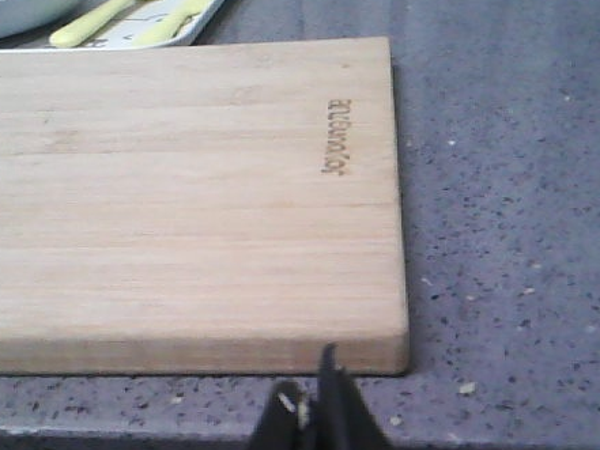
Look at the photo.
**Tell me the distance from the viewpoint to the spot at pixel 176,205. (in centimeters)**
About 24.1 centimeters from the camera.

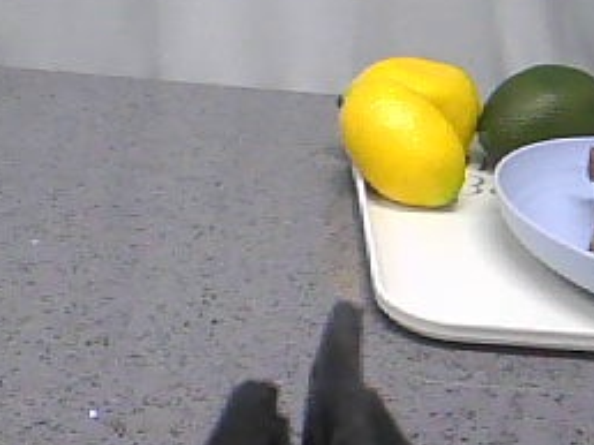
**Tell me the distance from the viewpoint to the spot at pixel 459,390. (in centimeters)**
About 46.0 centimeters from the camera.

